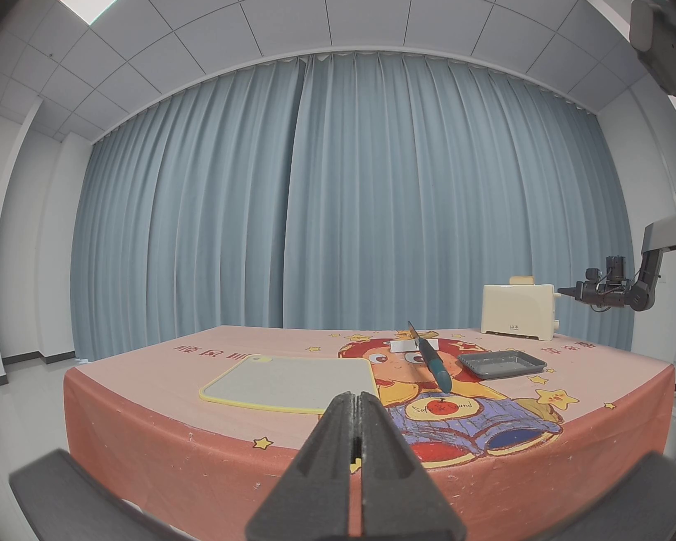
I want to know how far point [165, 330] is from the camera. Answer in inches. 52.3
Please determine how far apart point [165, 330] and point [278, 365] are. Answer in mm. 1544
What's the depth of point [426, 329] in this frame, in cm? 113.6
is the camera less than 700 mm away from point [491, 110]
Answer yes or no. no
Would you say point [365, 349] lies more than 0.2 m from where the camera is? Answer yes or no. yes
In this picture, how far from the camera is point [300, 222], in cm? 126.1
